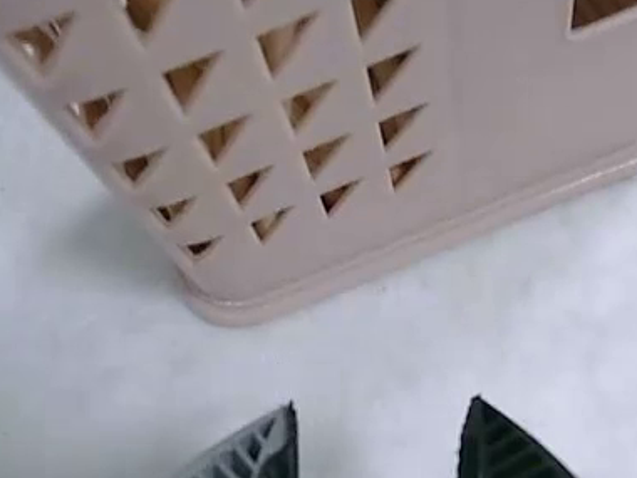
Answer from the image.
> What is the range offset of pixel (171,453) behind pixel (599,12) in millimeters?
~32 millimeters
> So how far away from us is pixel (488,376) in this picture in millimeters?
~165 millimeters
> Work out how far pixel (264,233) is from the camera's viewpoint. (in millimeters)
~162 millimeters
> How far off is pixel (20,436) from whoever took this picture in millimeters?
~185 millimeters
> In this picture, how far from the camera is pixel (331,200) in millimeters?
~160 millimeters
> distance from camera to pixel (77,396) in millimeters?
~187 millimeters
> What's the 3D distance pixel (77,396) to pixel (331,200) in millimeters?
~82 millimeters
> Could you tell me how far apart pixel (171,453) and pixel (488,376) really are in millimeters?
~75 millimeters
